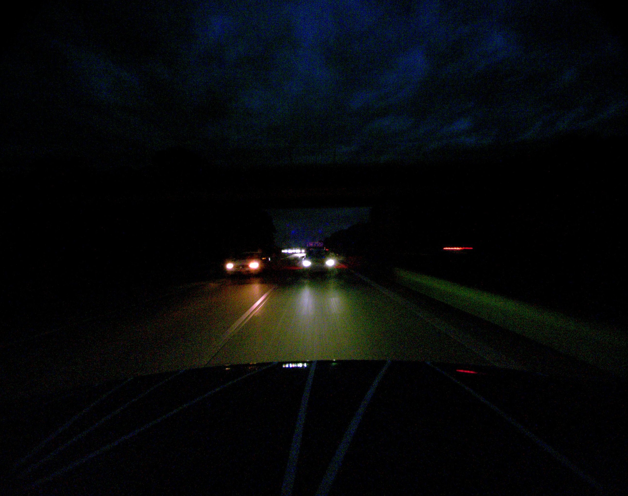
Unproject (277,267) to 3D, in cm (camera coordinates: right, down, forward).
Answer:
(-340, 152, 1974)

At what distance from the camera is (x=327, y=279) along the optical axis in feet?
36.4

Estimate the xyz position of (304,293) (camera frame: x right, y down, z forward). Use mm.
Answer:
(-409, 1613, 8213)

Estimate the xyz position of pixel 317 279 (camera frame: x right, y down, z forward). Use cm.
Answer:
(13, 146, 1123)

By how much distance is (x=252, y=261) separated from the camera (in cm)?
1342

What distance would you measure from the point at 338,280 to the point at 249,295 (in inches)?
176

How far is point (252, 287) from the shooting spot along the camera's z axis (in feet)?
31.8

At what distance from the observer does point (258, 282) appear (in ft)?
36.4

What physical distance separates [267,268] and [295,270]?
2.11 m

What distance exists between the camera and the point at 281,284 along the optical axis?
1019 cm

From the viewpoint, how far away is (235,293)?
8537 millimetres

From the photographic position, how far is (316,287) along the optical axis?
9.11 metres

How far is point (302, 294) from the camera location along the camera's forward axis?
792cm

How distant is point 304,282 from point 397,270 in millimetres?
4233

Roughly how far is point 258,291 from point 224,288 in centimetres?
212

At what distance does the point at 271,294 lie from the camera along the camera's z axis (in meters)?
8.08

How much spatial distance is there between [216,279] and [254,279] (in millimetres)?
2240

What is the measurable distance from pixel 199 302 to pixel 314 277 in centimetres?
587
